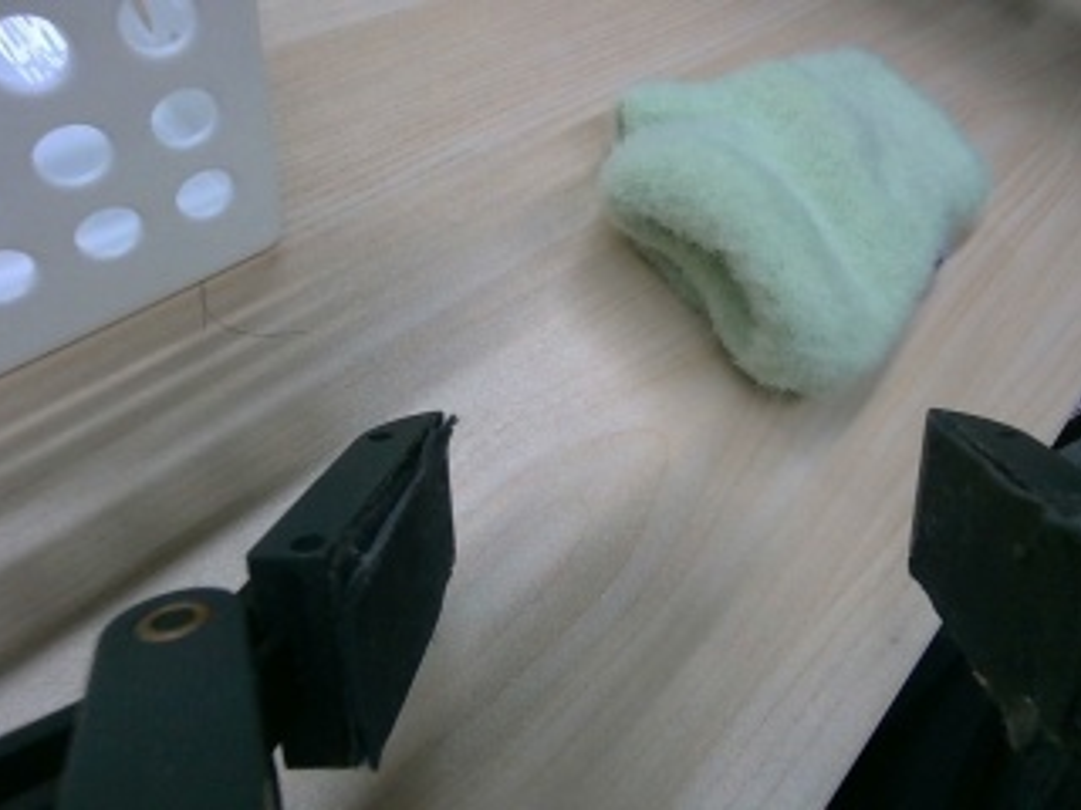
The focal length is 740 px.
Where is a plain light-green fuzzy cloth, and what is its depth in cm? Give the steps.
Position in the image: (849, 183)
Edge pixels: (703, 82), (910, 317)
Size in pixels = √((910 - 703)² + (317 - 82)²) = 313 px
True size ≈ 7.5 cm
Distance = focal length × true size / size in pixels = 740 × 7.5 / 313 = 17.7 cm
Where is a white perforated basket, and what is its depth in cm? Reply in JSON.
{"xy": [92, 140], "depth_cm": 9.5}
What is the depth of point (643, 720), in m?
0.12
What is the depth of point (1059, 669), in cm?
6.9
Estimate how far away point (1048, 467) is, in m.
0.08
